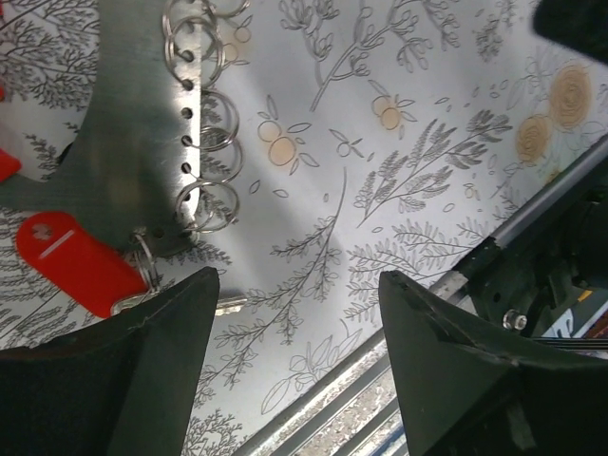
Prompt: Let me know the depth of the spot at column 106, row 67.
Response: ~13 centimeters

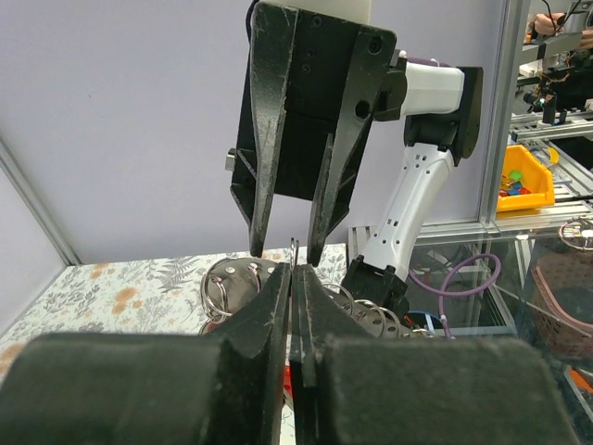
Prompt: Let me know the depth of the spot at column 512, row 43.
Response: ~58 centimeters

